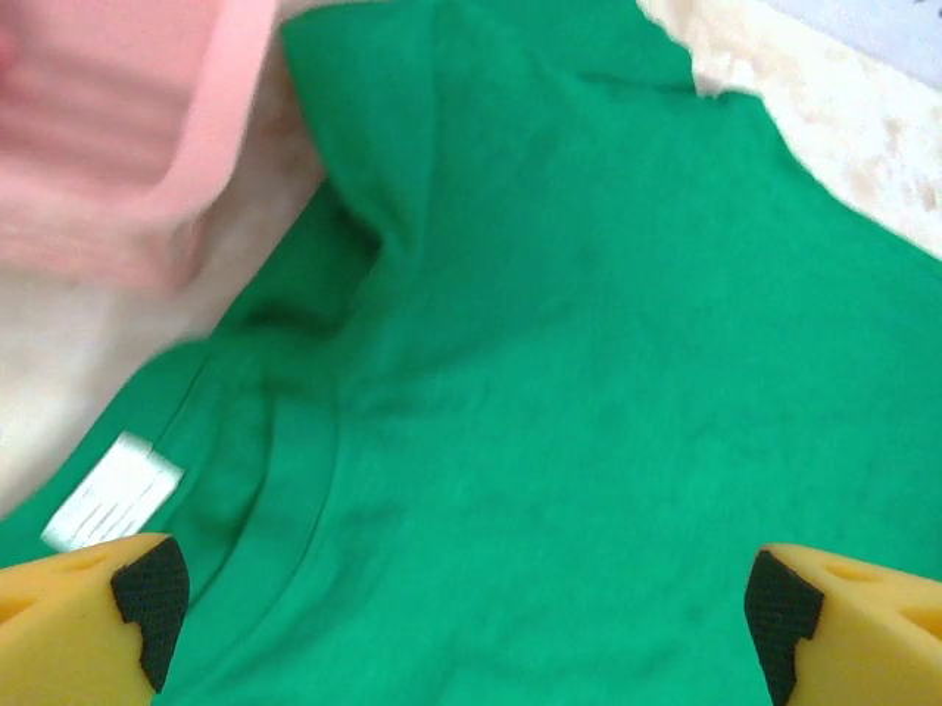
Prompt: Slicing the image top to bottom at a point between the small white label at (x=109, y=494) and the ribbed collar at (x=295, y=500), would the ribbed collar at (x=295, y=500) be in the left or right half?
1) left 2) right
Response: 2) right

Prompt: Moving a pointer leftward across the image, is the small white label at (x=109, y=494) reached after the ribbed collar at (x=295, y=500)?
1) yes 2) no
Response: 1) yes

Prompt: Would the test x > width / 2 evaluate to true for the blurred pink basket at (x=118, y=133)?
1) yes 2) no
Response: 2) no

